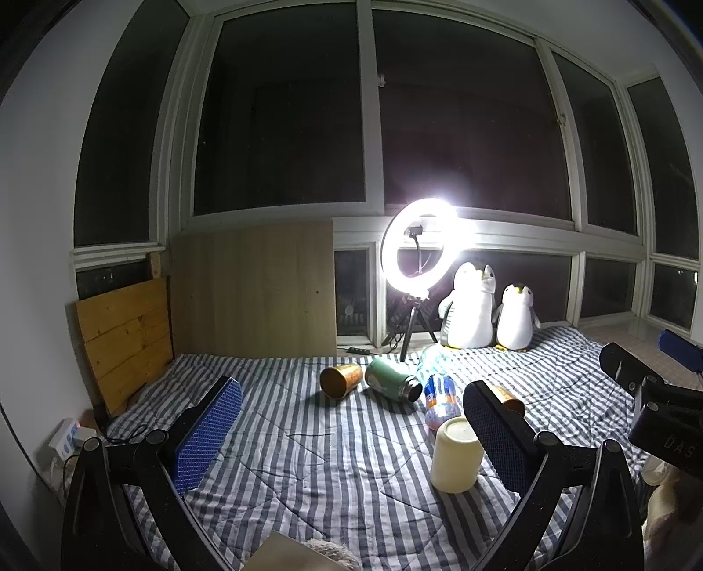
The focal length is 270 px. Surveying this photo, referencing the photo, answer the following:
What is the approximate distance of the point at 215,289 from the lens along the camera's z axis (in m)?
0.78

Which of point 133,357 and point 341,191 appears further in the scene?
point 341,191

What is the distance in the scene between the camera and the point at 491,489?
284 millimetres

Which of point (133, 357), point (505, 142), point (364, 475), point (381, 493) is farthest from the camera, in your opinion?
point (505, 142)

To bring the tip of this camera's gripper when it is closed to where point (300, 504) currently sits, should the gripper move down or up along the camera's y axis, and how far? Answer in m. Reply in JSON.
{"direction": "down", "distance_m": 0.252}

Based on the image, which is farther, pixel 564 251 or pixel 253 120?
pixel 564 251

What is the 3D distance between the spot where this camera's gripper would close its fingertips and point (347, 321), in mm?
814

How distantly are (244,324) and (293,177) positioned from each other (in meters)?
0.49

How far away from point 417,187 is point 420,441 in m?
0.76

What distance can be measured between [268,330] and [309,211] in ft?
1.26

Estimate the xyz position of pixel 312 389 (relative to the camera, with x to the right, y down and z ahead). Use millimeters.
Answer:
(-95, 215, 619)

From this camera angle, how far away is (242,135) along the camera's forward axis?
0.76m

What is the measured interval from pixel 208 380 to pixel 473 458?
25.26 inches

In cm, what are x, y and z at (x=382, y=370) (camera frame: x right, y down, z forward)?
(6.5, 15.7, 57.9)

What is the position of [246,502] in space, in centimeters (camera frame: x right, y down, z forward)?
(-15.0, 28.8, 28.3)

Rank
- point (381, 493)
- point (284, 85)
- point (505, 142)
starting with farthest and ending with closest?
point (505, 142) → point (284, 85) → point (381, 493)

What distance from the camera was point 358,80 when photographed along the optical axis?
2.383 ft

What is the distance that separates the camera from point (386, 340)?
0.91 m

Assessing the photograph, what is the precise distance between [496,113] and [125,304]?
1.44m

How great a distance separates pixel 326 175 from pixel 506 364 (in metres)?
0.80

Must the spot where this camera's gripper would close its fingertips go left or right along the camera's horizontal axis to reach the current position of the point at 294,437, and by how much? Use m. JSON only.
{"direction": "left", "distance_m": 0.107}

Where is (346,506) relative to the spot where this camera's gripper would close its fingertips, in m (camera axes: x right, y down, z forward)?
(-0.009, 0.246, 0.159)

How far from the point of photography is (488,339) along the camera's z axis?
2.658 feet

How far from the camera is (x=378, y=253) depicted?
83.8 centimetres

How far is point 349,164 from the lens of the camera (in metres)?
0.80

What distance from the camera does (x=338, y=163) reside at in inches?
31.31
